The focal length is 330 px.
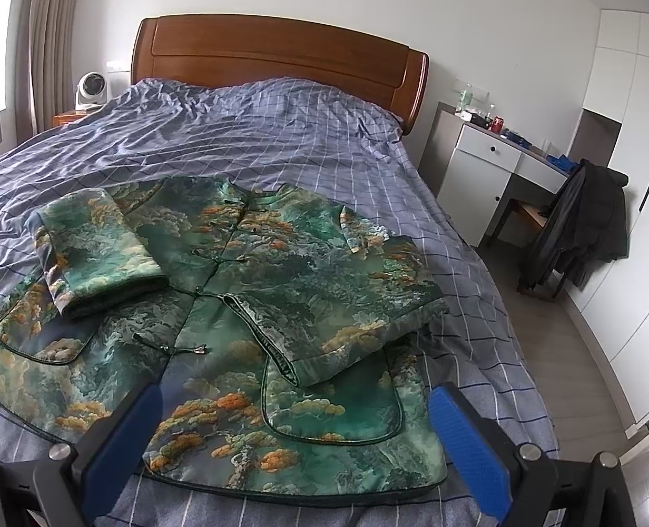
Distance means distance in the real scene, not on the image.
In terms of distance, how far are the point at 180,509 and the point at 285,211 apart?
1.710 feet

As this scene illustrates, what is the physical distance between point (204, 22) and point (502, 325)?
7.046 ft

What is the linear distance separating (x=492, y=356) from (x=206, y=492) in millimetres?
430

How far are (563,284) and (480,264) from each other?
171.6cm

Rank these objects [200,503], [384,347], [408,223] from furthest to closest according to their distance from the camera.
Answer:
[408,223] → [384,347] → [200,503]

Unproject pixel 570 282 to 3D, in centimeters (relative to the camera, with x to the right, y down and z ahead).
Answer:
(170.9, 9.4, 175.1)

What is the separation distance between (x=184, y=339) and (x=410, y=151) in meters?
2.12

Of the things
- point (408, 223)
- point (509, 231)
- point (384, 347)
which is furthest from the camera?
point (509, 231)

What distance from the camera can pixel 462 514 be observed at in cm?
23.0

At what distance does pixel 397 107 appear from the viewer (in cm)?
179.5

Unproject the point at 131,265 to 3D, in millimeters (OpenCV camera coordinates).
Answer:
(-247, -1, 364)

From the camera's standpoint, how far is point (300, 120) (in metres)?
1.43

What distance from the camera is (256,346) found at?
327mm

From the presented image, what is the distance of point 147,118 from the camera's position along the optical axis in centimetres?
119.0

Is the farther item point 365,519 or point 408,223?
point 408,223

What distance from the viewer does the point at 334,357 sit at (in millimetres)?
314

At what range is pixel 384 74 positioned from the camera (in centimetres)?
170.3

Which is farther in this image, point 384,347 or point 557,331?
point 557,331

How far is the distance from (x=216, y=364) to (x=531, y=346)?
5.236ft

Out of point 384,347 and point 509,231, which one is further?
point 509,231

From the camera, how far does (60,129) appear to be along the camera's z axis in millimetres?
920

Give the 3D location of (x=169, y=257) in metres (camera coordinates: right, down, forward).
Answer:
(-0.223, -0.011, 0.432)

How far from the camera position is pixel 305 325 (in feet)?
1.15
